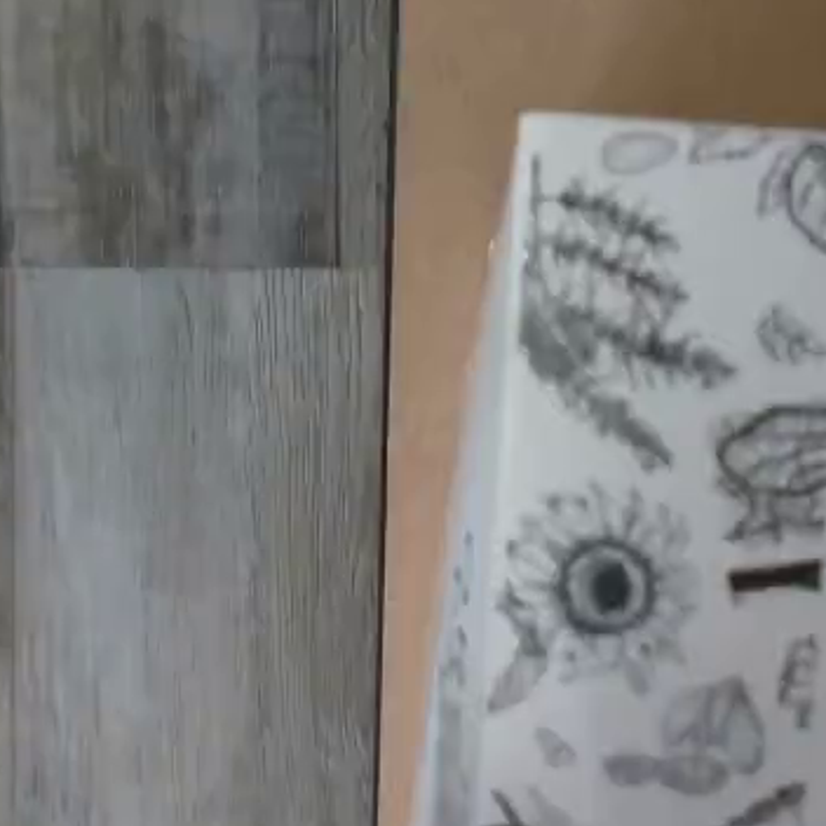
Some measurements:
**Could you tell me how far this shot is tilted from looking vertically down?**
4 deg

